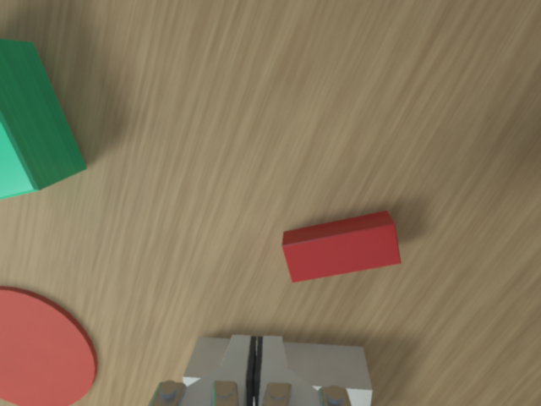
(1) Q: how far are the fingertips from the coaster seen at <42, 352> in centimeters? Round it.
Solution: 19
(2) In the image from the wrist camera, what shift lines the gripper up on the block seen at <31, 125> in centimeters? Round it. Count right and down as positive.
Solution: (-10, -7)
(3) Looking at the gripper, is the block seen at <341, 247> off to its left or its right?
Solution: right
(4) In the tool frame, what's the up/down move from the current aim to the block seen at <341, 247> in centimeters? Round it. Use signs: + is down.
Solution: -1
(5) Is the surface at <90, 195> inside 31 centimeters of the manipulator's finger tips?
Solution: yes
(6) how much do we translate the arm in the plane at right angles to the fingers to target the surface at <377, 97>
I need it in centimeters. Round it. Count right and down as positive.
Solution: (+5, -8)
